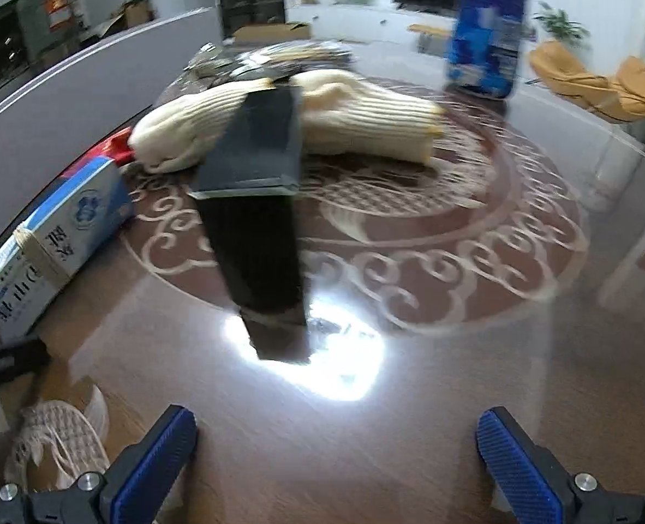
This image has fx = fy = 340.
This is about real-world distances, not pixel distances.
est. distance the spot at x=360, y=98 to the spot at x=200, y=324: 15.9 centimetres
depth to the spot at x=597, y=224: 18.6 centimetres
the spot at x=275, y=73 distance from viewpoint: 32.6 centimetres
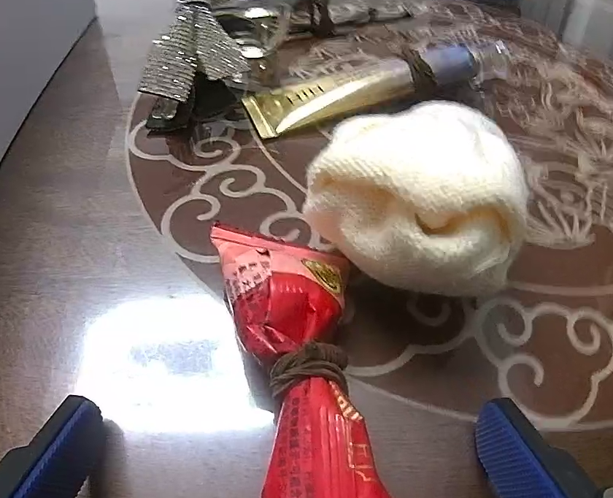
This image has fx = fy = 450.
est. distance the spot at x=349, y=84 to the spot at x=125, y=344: 15.2 centimetres
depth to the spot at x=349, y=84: 20.3 centimetres
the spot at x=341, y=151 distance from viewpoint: 11.6 centimetres
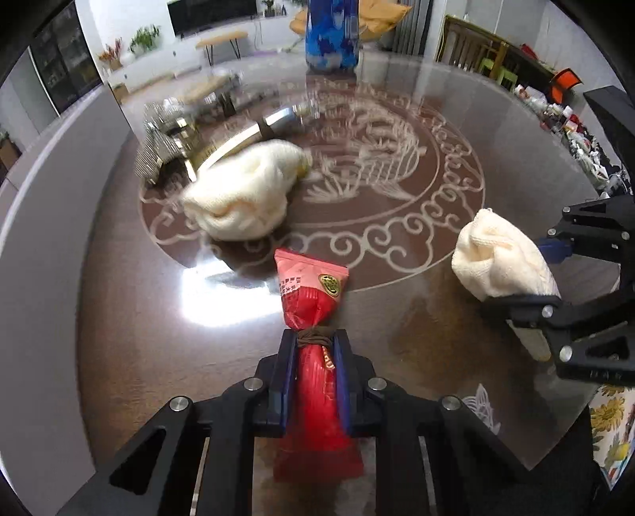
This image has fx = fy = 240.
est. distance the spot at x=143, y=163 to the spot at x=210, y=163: 6.8 centimetres
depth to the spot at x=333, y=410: 8.5 centimetres
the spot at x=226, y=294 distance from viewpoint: 15.5 centimetres
